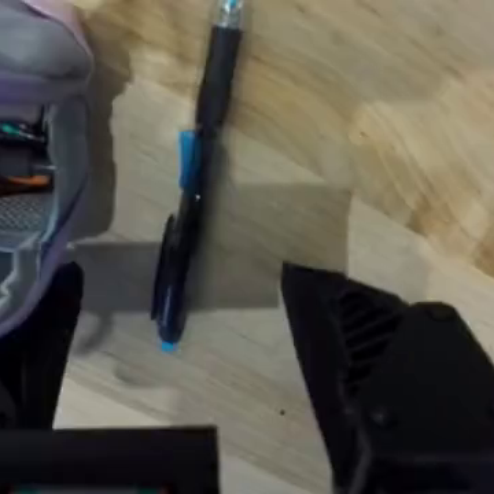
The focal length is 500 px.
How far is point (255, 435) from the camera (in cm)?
24.2
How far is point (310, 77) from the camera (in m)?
0.186
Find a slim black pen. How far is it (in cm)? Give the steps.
Pixel: (187, 206)
Edge pixels: (179, 168), (212, 175)
Span in pixels = √((212 - 179)² + (175 - 168)²) = 34 px
Real span ≈ 1.3 cm
Distance from the camera = focal length × real span / span in pixels = 500 × 1.3 / 34 = 19.1 cm
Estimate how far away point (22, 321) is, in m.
0.157
